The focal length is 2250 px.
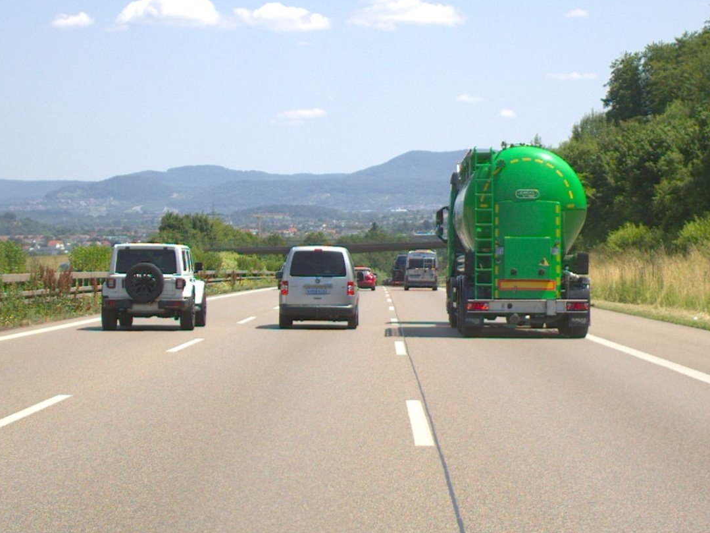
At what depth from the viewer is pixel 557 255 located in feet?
143

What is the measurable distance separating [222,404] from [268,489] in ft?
26.1

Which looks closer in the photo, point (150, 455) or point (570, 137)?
point (150, 455)

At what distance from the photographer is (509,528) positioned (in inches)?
485

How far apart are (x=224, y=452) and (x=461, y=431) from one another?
289 cm

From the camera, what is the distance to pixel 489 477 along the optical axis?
1515 centimetres

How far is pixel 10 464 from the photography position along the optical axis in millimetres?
15685

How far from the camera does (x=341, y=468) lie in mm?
15672

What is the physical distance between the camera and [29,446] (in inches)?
670

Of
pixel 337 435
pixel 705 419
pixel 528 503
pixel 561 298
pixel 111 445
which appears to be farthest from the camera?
pixel 561 298

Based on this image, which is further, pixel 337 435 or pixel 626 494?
pixel 337 435

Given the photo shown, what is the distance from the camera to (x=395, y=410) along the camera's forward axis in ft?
69.9

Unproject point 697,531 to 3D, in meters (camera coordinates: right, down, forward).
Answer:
(1.88, 1.44, 12.37)

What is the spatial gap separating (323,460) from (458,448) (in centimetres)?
150

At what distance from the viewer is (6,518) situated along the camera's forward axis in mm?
12528

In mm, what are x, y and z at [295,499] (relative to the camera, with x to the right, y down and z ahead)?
(-365, 1406, 13723)

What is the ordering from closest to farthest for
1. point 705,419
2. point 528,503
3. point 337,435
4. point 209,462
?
point 528,503, point 209,462, point 337,435, point 705,419

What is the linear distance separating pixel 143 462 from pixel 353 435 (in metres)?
2.95

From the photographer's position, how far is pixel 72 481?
48.1ft

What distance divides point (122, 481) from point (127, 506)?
1462 mm

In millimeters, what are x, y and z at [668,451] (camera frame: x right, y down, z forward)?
(2410, 1411, 17300)

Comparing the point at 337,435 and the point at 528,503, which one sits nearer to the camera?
the point at 528,503

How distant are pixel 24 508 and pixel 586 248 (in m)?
31.0
